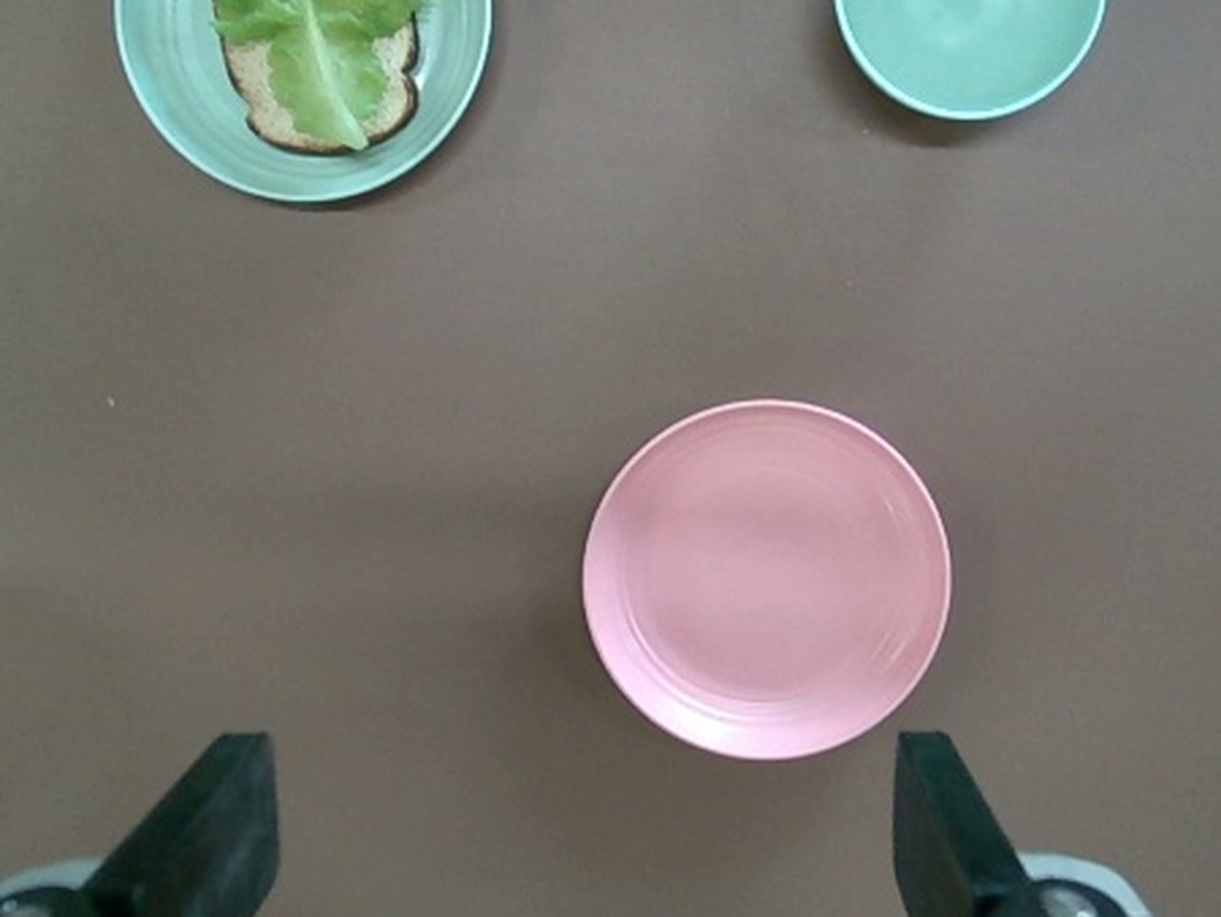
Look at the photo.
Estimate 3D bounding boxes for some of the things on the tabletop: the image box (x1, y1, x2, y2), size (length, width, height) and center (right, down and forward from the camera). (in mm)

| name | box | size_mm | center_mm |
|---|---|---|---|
| pink plate | [583, 402, 950, 760] | [194, 191, 22] | [85, 67, 587] |

